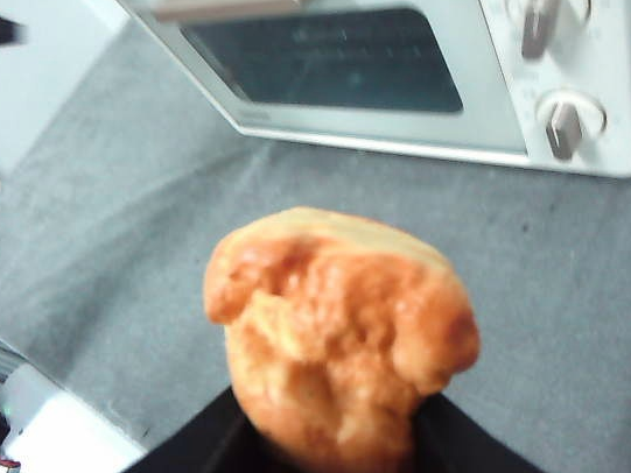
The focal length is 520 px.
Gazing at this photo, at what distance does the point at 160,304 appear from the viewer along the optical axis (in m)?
0.506

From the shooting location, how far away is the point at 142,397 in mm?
454

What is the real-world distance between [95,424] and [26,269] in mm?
284

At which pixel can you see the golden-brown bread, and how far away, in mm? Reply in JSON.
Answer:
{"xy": [336, 344], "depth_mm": 83}

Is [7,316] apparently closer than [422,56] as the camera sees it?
No

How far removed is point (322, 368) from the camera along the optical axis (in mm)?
82

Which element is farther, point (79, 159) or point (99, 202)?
point (79, 159)

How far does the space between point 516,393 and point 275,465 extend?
255mm

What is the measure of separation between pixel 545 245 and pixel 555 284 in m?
0.030

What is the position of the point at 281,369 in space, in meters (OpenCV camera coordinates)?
(-0.005, 0.021, 0.082)

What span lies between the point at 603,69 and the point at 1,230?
0.768 m

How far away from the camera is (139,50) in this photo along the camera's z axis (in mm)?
838

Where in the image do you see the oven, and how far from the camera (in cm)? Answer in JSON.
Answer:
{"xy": [412, 65], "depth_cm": 33.0}

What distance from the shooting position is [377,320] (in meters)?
0.084

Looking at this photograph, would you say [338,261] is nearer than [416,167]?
Yes

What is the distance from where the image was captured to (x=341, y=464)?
0.081m

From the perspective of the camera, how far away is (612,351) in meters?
0.293

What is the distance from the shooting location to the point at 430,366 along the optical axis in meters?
0.082

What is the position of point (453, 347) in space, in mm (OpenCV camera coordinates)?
(22, 18, 83)
